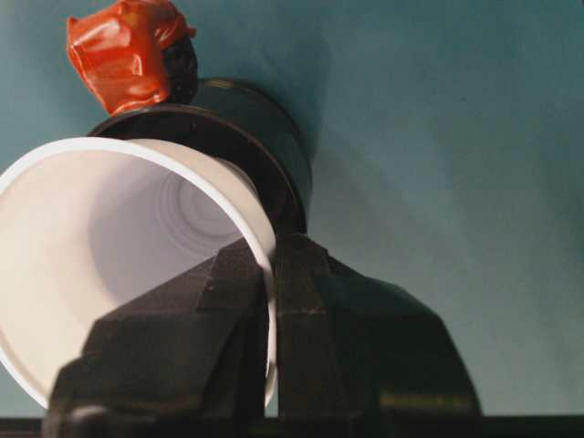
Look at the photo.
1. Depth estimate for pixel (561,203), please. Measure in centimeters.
About 22.2 cm.
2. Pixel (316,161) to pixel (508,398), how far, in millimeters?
I get 143 mm.
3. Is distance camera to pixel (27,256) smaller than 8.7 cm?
no
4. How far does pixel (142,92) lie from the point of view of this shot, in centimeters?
Around 13.2 cm.
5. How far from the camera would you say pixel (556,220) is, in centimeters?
That's 22.5 cm.
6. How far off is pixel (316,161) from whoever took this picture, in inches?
Looks like 8.6 in.
